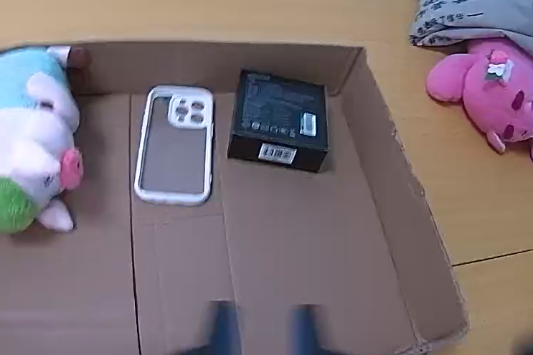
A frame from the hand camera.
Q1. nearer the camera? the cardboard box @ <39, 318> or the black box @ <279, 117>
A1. the cardboard box

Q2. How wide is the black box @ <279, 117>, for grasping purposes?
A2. about 9.8 cm

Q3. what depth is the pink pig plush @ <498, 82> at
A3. about 51.0 cm

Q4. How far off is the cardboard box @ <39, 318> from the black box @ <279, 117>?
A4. about 29.9 cm

